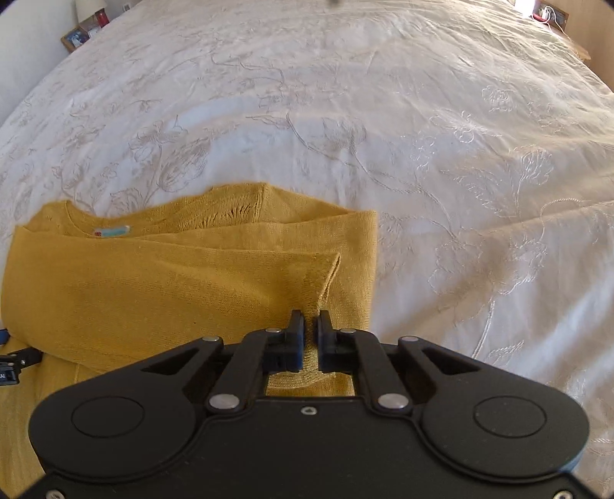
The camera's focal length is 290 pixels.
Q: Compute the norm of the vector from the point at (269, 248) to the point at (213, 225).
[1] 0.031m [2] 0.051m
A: 2
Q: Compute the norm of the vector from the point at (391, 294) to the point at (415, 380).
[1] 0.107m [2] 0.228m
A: 1
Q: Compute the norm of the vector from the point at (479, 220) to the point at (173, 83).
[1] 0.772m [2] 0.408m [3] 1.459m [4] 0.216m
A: 2
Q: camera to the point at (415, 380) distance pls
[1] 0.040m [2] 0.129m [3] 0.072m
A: 3
